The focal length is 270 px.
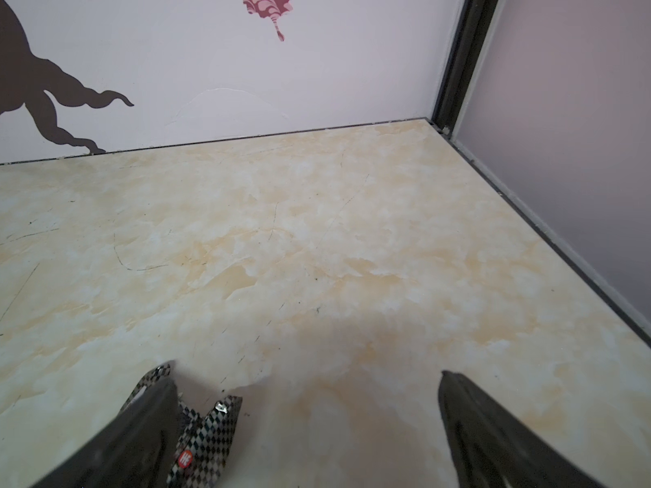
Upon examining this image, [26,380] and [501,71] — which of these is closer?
[26,380]

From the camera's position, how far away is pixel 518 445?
69 millimetres

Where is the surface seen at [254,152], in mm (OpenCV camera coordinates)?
(-101, -121, 379)

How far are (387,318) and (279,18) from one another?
382 millimetres

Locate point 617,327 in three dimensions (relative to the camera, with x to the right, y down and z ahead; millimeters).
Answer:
(223, 59, 226)

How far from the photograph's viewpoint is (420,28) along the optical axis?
1.328ft

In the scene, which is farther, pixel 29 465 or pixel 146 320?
pixel 146 320

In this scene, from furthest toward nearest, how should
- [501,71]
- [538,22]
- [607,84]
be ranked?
[501,71] > [538,22] > [607,84]

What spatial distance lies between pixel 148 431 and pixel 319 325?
0.148 meters

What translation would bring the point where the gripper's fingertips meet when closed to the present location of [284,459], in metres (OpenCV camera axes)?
(-0.020, 0.069, 0.065)

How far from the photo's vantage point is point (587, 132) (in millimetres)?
302

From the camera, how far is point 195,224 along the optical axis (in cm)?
28.5

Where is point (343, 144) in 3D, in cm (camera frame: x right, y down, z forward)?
(2.5, -13.7, 39.7)

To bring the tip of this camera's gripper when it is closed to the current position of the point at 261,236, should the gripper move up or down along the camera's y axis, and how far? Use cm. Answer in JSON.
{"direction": "up", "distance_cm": 5.6}

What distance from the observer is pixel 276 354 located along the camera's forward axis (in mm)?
200

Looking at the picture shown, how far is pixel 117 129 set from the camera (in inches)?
15.54

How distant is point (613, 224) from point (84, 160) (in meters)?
0.637

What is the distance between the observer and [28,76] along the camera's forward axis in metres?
0.333

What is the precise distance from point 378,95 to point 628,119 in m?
0.295

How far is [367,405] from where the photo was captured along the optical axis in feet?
0.596

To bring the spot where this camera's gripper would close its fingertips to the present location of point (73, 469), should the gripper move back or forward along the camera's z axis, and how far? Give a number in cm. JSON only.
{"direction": "back", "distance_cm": 3.9}

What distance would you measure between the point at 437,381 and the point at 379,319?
0.054 metres

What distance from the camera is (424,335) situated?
0.703 ft

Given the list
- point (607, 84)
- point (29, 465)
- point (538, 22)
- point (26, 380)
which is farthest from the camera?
point (538, 22)

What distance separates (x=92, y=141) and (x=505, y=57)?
61.5cm

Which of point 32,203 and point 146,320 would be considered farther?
point 32,203

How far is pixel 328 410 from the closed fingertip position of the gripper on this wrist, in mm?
98
